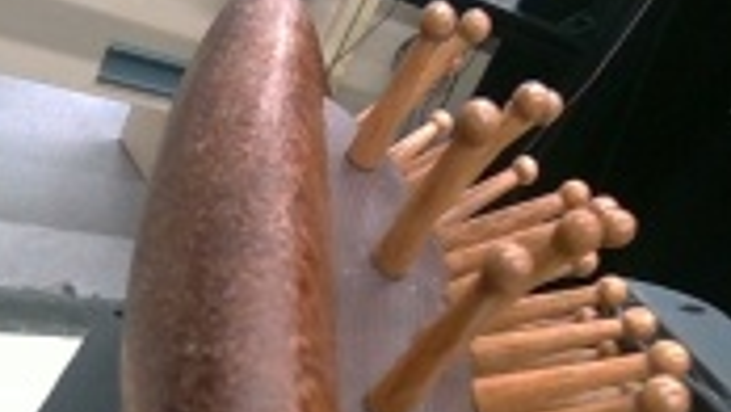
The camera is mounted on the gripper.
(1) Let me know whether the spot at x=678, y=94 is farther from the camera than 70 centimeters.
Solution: yes
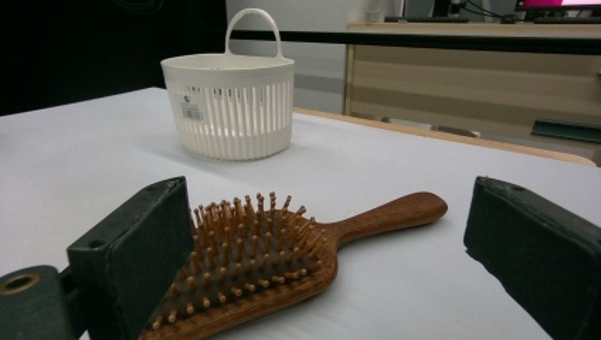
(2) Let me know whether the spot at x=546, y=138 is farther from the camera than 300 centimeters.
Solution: no
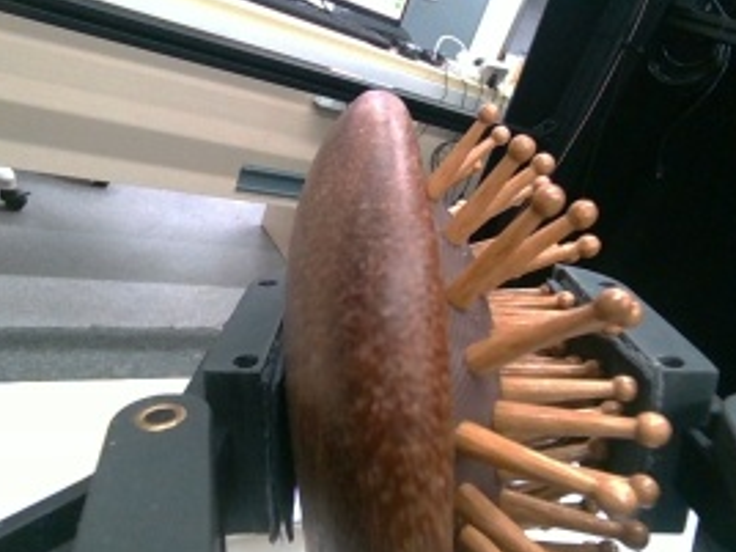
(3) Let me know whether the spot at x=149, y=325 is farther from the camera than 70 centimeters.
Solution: yes
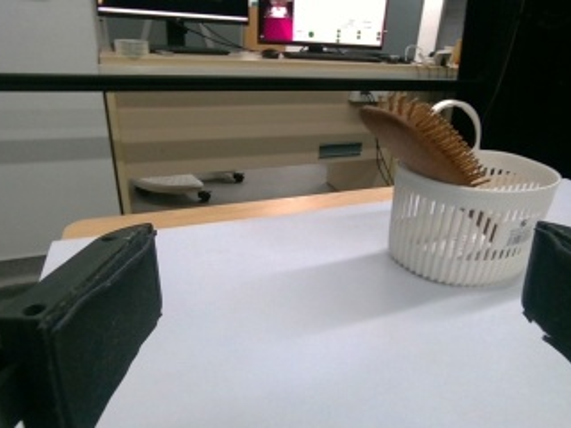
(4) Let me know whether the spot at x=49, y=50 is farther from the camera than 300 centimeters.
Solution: no
